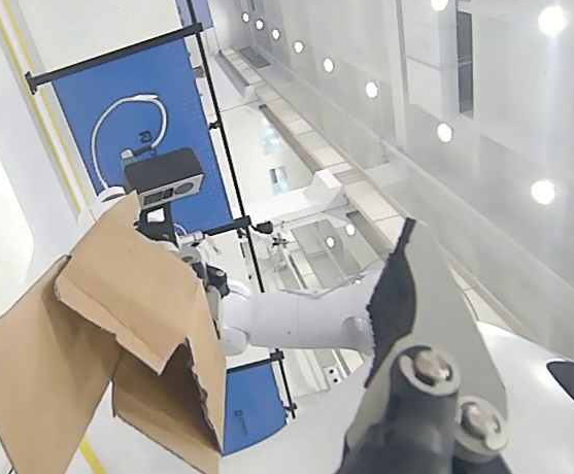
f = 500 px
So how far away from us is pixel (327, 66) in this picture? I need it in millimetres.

7699

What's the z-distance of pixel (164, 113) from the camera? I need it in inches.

123.2

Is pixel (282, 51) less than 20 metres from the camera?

Yep.

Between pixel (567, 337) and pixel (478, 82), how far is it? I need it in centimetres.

260.5

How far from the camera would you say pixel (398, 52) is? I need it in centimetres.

622.6

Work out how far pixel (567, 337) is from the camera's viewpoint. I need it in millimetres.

5357

